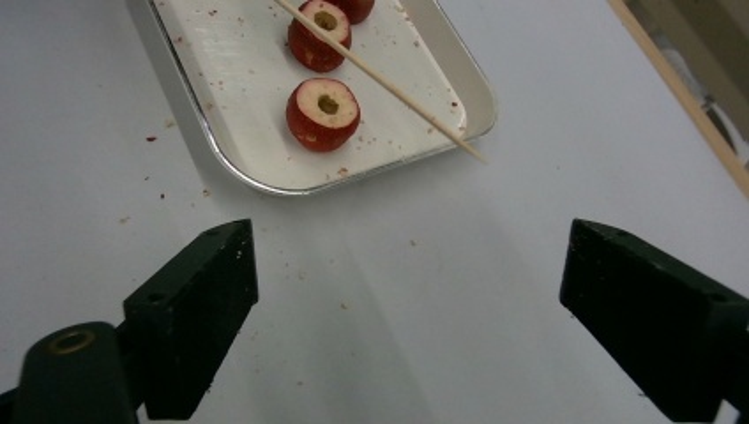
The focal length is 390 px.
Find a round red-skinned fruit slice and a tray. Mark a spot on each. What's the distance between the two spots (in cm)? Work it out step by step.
Round red-skinned fruit slice: pixel (324, 113), depth ≈ 15.7 cm
Tray: pixel (242, 73), depth ≈ 17.2 cm
Gap in the image plane ≈ 4.4 cm
Depth gap = 17.2 - 15.7 = 1.5 cm
Distance = √(gap in the image plane² + depth gap²) = √(4.4² + 1.5²) = 4.6 cm
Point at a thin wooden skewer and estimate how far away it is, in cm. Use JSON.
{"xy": [318, 30], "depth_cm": 17.1}
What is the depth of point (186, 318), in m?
0.065
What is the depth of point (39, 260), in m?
0.120
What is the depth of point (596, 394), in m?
0.184
